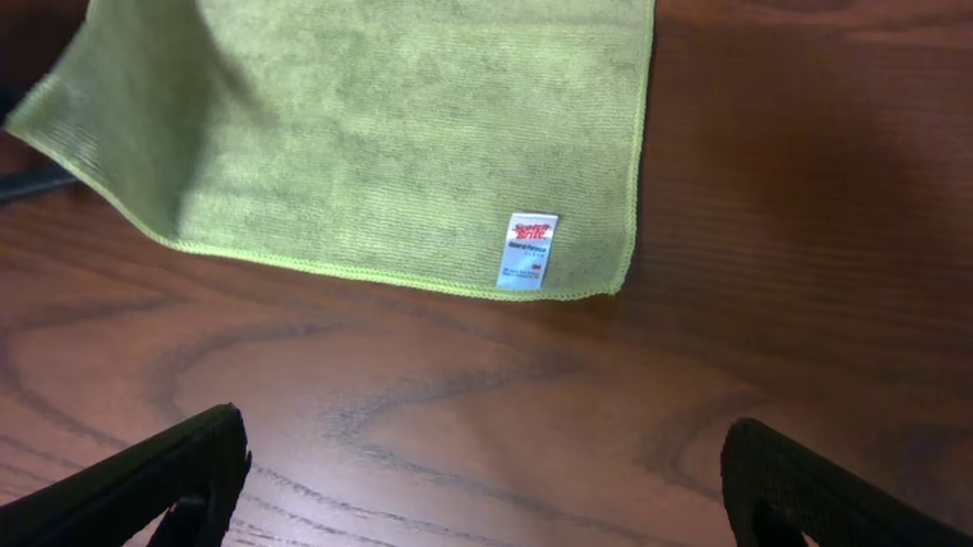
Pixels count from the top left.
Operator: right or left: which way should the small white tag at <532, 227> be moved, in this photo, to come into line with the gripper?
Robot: Left.
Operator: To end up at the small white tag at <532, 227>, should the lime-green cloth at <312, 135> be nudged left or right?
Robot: Right.
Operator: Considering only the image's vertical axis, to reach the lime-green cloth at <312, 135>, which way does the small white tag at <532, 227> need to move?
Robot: Up.
